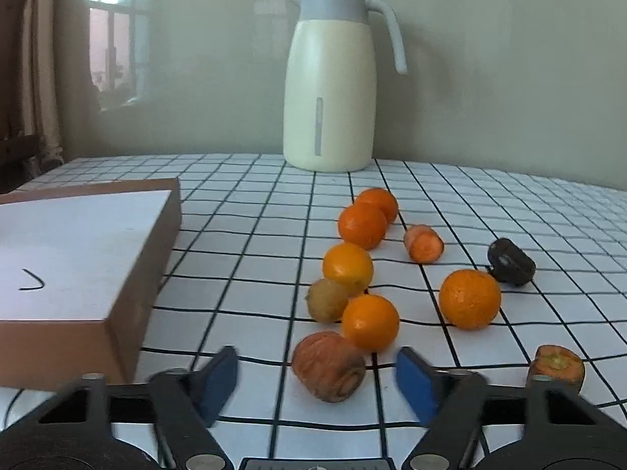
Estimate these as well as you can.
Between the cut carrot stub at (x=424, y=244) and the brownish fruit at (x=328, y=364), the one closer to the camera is the brownish fruit.
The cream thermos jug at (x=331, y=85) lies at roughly forty-seven centimetres from the camera.
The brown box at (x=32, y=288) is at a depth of twenty-three centimetres.
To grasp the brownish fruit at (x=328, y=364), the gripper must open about three centimetres.
